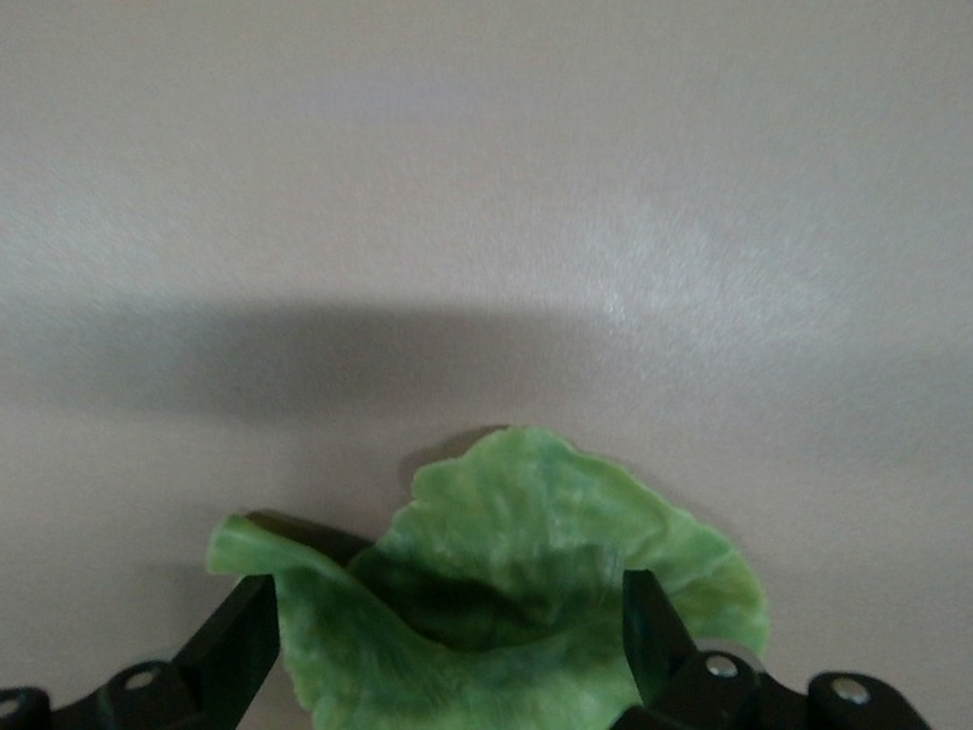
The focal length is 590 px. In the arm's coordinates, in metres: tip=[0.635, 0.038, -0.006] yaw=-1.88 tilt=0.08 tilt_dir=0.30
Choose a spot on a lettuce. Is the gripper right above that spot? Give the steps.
Lettuce: at (475, 619)
Spot straight below the gripper: (451, 581)
Error right in the picture ≈ 0.008 m
Error up in the picture ≈ -0.007 m
Picture right, in the arm's axes = (cos(yaw), sin(yaw)) = (cos(-1.88), sin(-1.88)) = (-0.304, -0.953)
Picture up, in the arm's axes = (-sin(yaw), cos(yaw)) = (0.953, -0.304)
Move = error right * picture right + error up * picture up = 0.008 * (-0.304, -0.953) + (-0.007) * (0.953, -0.304) = (-0.009, -0.005) m
Goal = tip + move = (0.635, 0.038) + (-0.009, -0.005) = (0.626, 0.033) m
Length of the move = sqrt((-0.009)^2 + (-0.005)^2) = 0.010 m
Lined up (within 0.02 m)? 0.010 < 0.02, so yes
